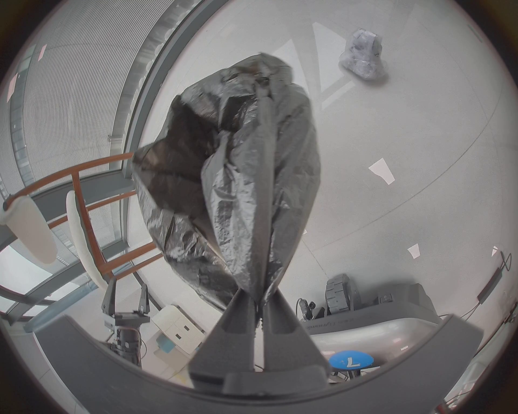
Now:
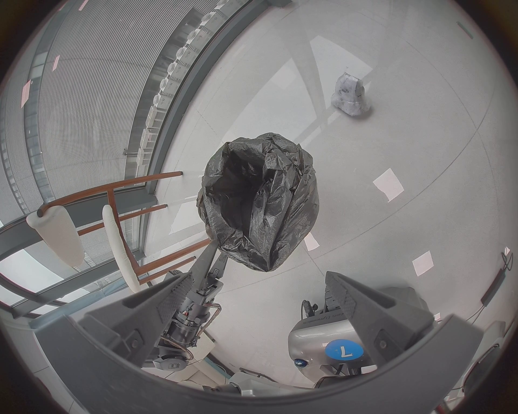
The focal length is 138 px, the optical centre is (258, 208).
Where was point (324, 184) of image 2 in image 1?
[330, 159]
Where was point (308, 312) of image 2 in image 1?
[305, 313]
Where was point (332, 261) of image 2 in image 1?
[334, 254]
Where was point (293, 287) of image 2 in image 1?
[287, 282]
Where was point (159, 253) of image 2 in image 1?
[142, 242]
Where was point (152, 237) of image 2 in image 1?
[133, 225]
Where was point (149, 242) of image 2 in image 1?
[131, 231]
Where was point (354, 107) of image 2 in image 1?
[369, 67]
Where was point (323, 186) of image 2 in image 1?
[328, 161]
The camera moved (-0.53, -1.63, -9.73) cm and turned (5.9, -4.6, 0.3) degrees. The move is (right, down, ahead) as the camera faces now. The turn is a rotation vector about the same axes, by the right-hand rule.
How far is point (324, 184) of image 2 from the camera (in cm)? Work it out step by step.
Same point in image 1: (330, 159)
Lens distortion: too large to triangulate
Depth by eye ≈ 39.0 cm
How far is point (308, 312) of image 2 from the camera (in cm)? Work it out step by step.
Same point in image 1: (305, 313)
Lens distortion: too large to triangulate
Depth by eye ≈ 39.2 cm
